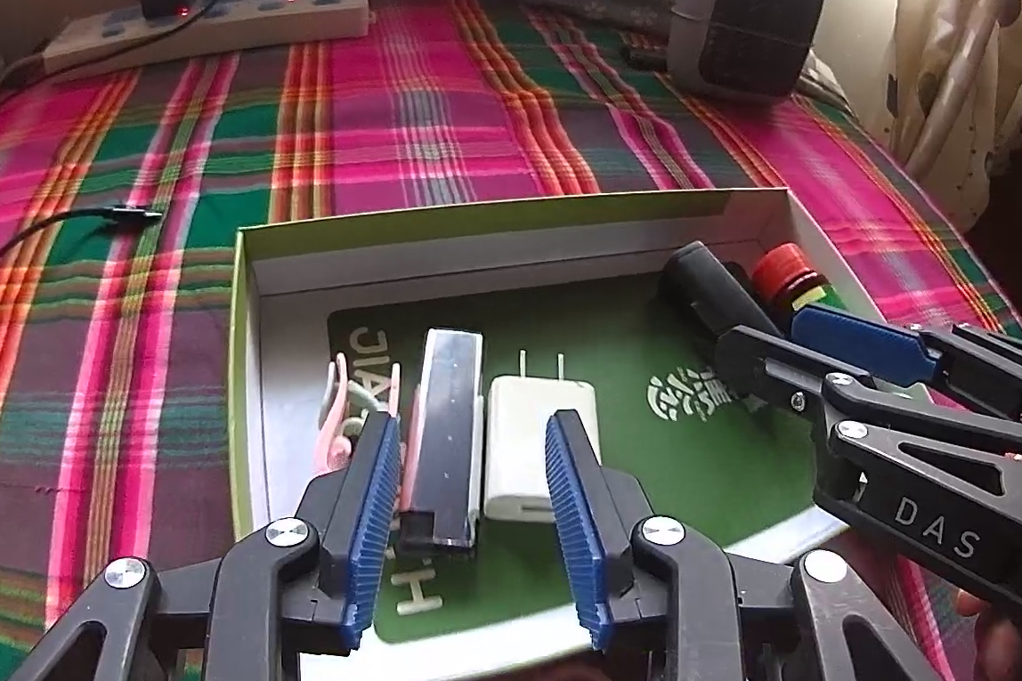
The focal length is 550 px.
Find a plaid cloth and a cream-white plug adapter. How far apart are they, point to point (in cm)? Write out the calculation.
Plaid cloth: at (56, 437), depth ≈ 14.8 cm
Cream-white plug adapter: at (521, 401), depth ≈ 15.8 cm
Offset in the image plane ≈ 16.2 cm
Depth offset = 15.8 − 14.8 = 1.0 cm
Total distance = √(offset in the image plane² + depth offset²) = √(16.2² + 1.0²) = 16.2 cm
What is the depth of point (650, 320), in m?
0.21
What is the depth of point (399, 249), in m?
0.20
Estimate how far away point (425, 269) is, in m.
0.20
